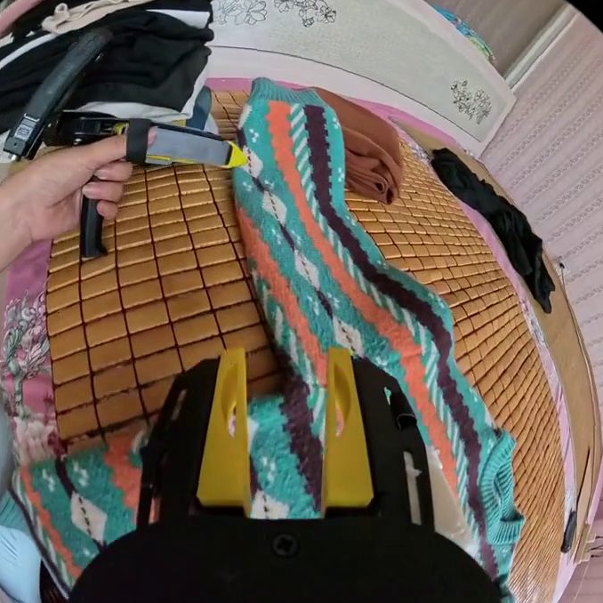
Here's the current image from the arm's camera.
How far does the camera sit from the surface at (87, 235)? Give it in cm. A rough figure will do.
20 centimetres
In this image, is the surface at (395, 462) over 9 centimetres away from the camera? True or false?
false
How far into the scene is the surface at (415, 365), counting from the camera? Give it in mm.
265 millimetres
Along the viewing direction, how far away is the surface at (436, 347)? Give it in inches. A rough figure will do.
11 inches
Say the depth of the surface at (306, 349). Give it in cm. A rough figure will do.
24 centimetres
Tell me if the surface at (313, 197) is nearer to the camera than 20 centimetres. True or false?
false
